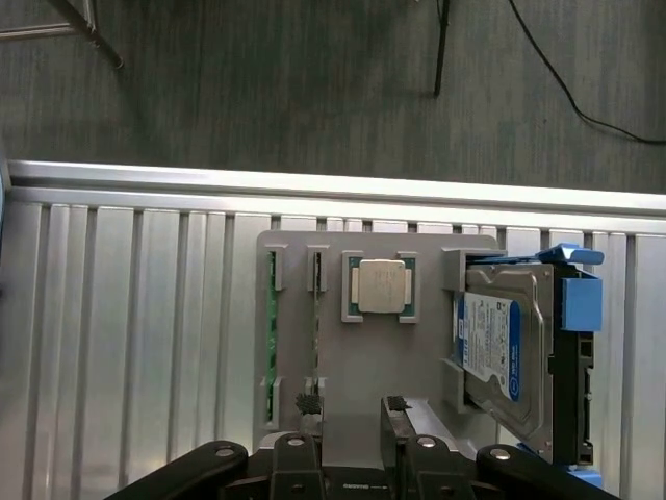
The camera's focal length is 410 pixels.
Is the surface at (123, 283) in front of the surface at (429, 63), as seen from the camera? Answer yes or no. yes
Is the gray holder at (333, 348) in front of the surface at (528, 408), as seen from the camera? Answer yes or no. no
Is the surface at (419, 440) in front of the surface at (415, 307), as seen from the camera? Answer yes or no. yes
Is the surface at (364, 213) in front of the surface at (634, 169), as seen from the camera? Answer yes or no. yes
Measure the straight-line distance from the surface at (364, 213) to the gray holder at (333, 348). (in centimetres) 12
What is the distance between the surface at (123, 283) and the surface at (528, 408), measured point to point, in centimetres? 32
